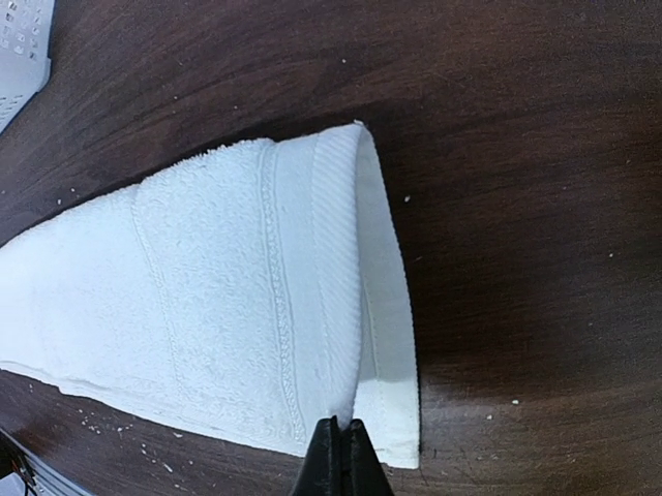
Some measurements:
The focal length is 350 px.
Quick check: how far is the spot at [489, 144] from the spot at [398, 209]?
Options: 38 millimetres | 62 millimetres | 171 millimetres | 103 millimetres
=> 38 millimetres
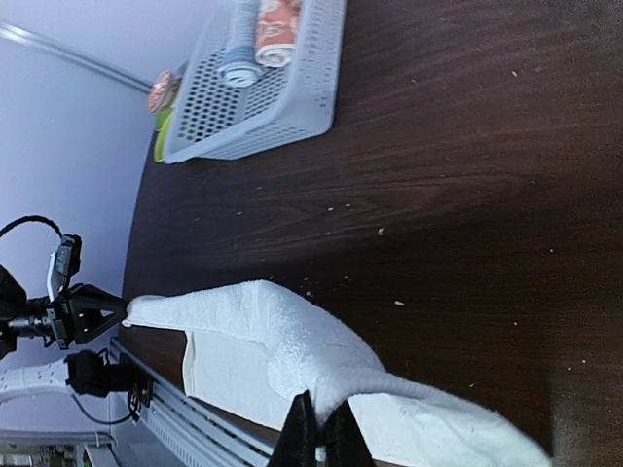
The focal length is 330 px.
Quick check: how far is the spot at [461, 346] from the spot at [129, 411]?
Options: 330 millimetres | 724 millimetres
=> 724 millimetres
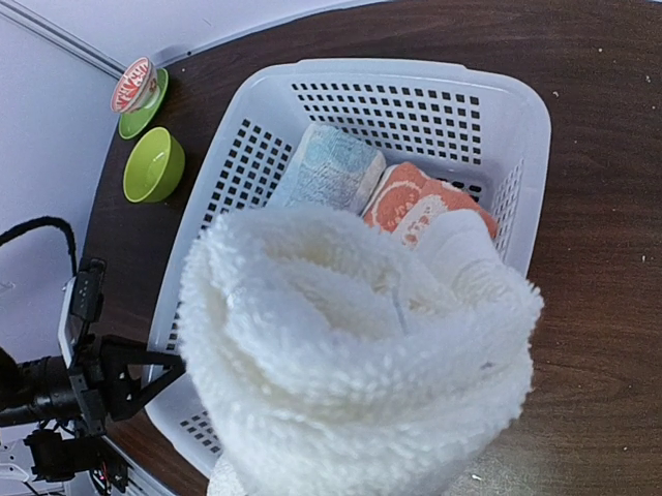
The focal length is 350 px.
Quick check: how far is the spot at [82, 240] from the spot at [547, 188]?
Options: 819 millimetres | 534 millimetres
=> 819 millimetres
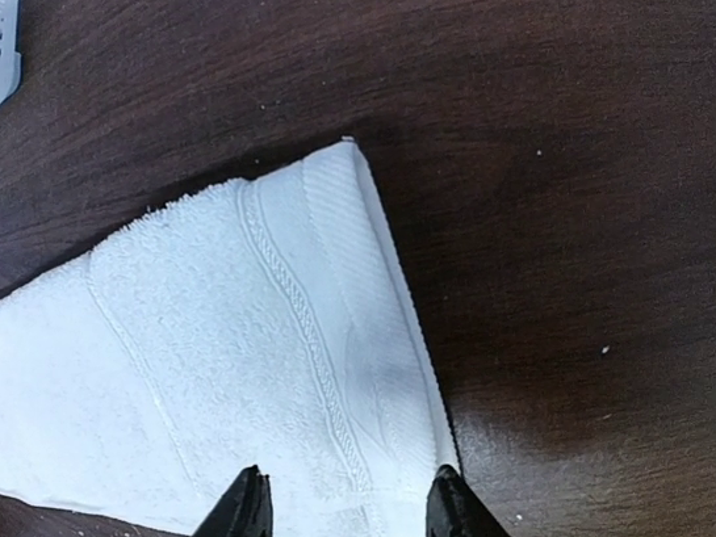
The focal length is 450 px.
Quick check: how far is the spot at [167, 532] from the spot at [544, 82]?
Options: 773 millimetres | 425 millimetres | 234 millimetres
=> 234 millimetres
